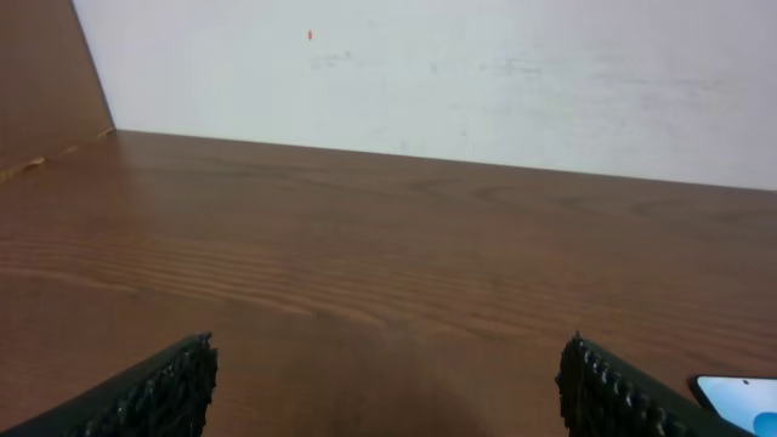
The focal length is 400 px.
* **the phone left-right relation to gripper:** Right
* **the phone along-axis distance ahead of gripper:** 4.6 inches
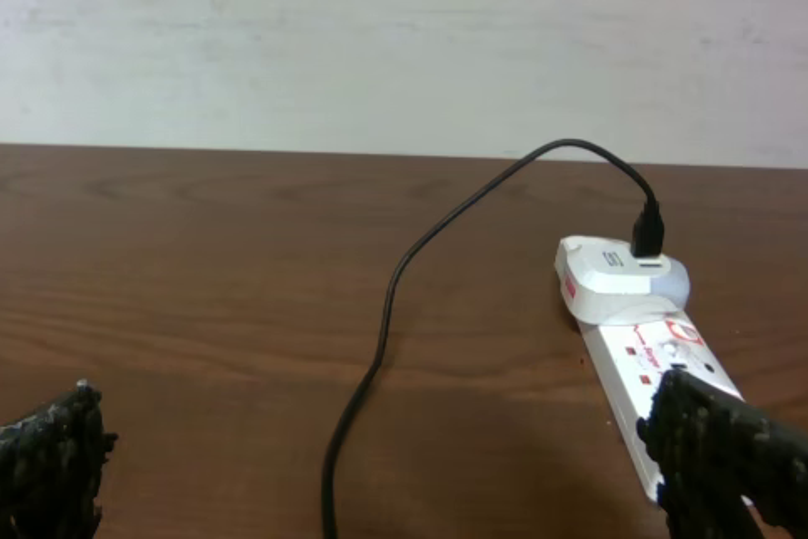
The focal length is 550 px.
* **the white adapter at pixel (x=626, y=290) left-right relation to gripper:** Right
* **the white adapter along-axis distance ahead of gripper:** 8.0 inches
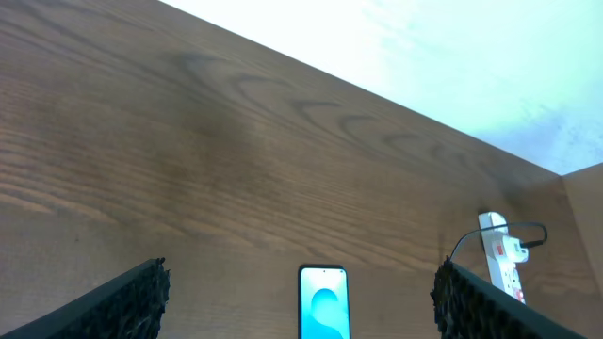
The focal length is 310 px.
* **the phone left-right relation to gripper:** Right
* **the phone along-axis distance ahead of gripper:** 8.7 inches
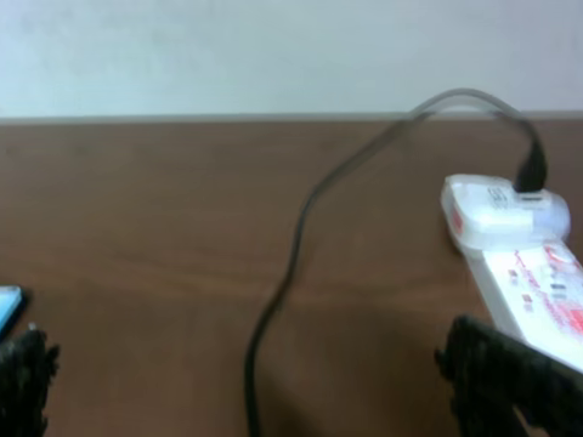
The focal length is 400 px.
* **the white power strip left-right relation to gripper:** Right
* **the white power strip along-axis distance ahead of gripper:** 4.8 inches
